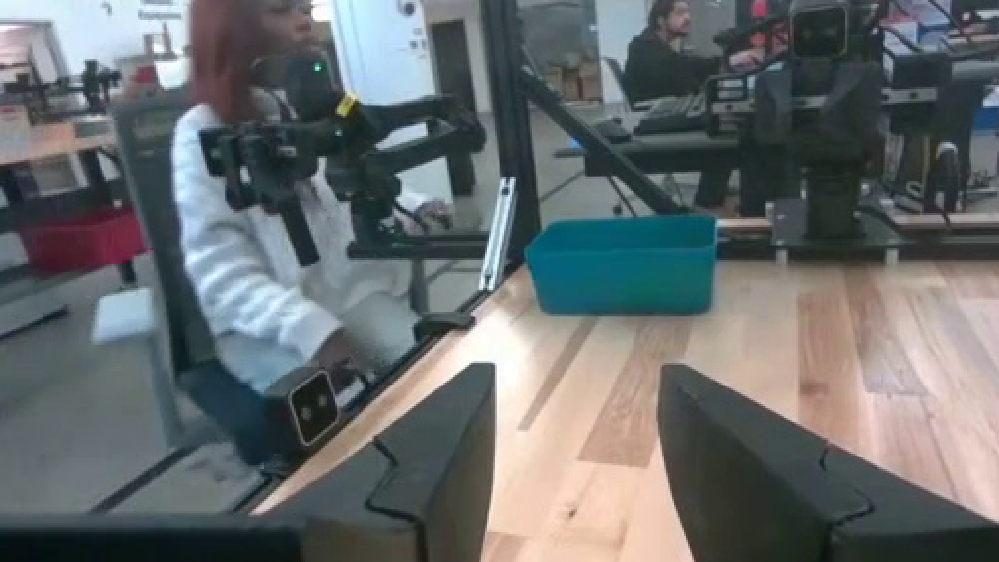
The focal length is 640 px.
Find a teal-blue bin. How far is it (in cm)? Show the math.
Pixel: (619, 265)
Edge pixels: (529, 266), (714, 266)
Size in pixels = 714 − 529 = 185 px
True size ≈ 17.5 cm
Distance = focal length × true size / size in pixels = 640 × 17.5 / 185 = 60.5 cm
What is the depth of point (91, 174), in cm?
304.0
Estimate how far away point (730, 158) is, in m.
1.169
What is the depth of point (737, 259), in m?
0.736
